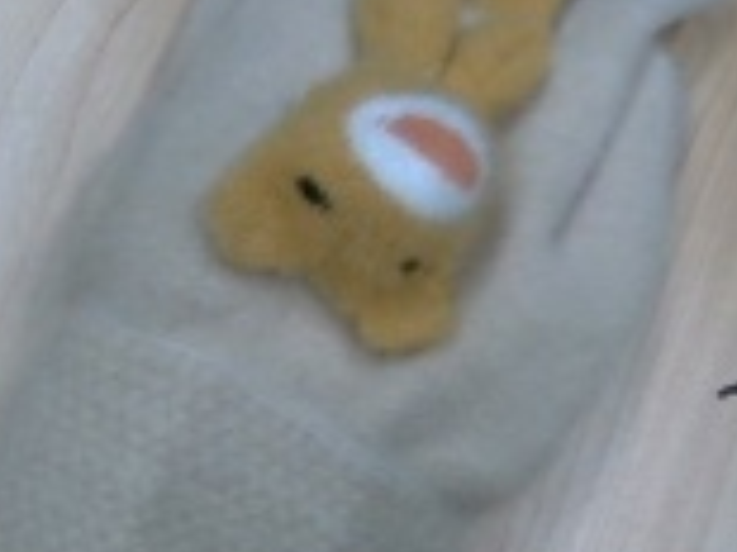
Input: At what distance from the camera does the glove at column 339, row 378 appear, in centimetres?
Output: Around 15.2 cm.
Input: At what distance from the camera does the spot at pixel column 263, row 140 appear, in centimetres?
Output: Around 15.5 cm.
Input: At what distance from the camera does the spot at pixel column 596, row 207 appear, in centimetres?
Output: Around 18.3 cm.
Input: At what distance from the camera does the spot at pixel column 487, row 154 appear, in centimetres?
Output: Around 15.6 cm.
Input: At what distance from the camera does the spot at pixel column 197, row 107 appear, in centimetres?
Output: Around 16.8 cm.
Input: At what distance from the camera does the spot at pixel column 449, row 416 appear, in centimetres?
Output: Around 15.7 cm.
